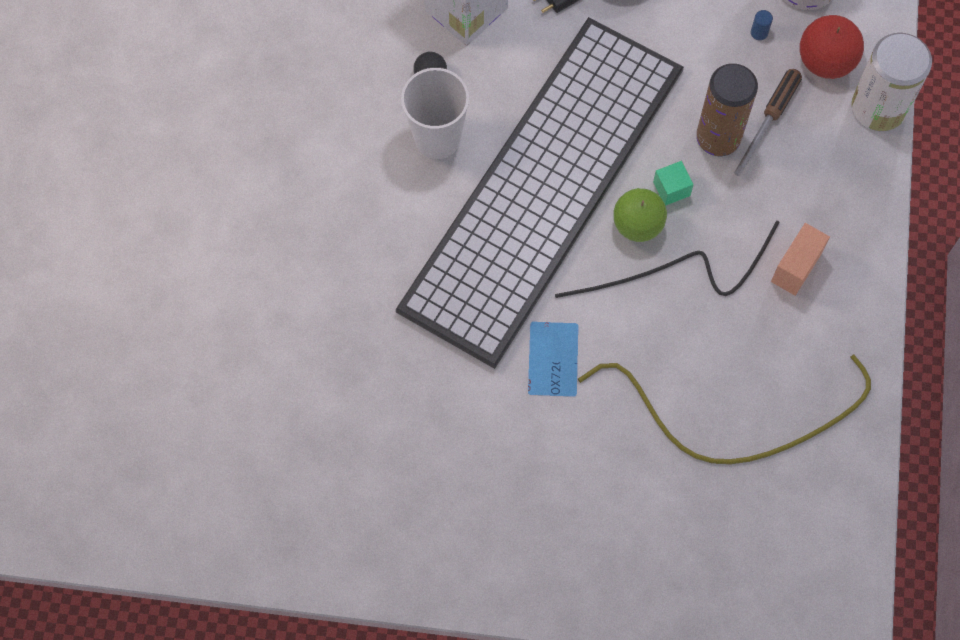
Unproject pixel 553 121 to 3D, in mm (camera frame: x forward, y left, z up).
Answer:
(1946, -85, 231)

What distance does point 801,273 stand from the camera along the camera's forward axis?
184.6cm

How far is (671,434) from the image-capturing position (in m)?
1.830

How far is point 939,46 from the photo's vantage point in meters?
3.032

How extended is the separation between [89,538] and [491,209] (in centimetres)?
57.4

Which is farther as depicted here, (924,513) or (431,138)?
(924,513)

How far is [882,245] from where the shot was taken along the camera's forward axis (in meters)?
1.909

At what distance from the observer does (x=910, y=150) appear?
195.0 cm

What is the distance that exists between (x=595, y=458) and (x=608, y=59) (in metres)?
0.482

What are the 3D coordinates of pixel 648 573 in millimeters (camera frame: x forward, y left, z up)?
(1783, -179, -270)

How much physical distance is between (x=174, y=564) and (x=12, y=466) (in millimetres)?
213

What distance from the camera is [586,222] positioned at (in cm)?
191.3

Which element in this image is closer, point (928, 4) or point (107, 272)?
point (107, 272)

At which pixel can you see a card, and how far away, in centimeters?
[553, 359], 186.4 centimeters

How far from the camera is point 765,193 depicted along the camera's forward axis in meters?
1.932

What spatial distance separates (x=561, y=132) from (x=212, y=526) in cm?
59.9

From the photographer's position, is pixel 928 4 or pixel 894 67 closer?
pixel 894 67

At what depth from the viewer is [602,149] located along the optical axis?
1935mm
